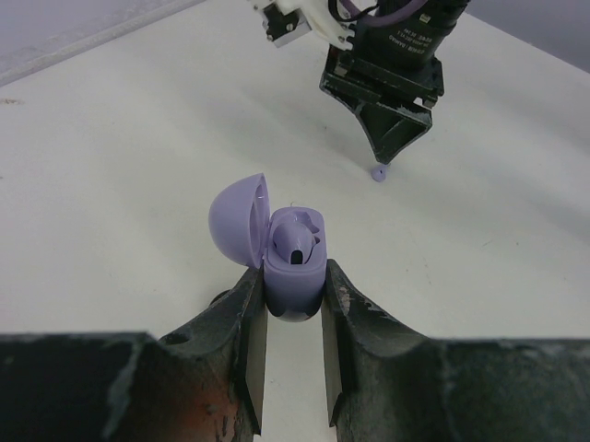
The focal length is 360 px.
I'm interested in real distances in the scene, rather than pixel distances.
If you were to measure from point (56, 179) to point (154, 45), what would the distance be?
0.830 ft

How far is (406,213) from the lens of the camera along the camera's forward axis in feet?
1.28

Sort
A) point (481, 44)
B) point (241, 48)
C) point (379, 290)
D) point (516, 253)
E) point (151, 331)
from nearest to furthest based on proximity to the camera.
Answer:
point (151, 331) < point (379, 290) < point (516, 253) < point (241, 48) < point (481, 44)

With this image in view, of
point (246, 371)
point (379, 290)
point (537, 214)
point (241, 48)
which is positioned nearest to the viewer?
point (246, 371)

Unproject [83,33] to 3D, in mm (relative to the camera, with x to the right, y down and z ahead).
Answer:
(-304, -261, 497)

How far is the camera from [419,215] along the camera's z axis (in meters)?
0.39

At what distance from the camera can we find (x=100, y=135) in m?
0.43

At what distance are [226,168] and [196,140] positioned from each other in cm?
5.7

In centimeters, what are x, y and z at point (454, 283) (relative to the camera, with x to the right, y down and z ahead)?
(15.1, 6.2, 35.0)

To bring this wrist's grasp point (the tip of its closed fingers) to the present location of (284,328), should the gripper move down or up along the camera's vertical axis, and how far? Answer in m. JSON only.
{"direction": "down", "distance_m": 0.077}

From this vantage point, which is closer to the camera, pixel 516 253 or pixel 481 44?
pixel 516 253

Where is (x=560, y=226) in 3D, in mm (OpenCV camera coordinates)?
(286, 7, 392)

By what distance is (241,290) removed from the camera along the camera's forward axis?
108mm

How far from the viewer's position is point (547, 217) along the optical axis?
0.40 metres

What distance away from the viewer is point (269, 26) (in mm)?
279

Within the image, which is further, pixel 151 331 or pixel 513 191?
pixel 513 191

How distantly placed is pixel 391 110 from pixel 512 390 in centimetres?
28.9

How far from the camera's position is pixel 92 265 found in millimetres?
340

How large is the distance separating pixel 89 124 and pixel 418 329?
437 mm

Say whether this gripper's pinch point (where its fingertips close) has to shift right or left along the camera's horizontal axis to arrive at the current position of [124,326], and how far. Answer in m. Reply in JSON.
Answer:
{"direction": "left", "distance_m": 0.152}

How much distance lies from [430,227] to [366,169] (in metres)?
0.10

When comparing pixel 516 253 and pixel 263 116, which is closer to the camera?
pixel 516 253

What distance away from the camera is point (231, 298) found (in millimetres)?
101

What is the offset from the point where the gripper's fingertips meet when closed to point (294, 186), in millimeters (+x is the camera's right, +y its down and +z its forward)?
(-5, -57, 253)

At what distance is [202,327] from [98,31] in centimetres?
58.3

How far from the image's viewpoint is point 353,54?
27.3 centimetres

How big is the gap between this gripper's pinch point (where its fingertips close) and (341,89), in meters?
0.19
